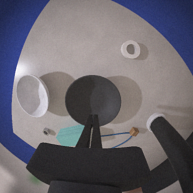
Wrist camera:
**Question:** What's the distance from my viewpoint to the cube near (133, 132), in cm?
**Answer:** around 30.7 cm

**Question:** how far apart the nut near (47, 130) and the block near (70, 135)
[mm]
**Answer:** around 130 mm

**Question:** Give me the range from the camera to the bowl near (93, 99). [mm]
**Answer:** around 291 mm

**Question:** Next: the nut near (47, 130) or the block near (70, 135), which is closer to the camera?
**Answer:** the block

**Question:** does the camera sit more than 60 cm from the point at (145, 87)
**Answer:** no

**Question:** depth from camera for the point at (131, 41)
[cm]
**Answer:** around 21.4 cm

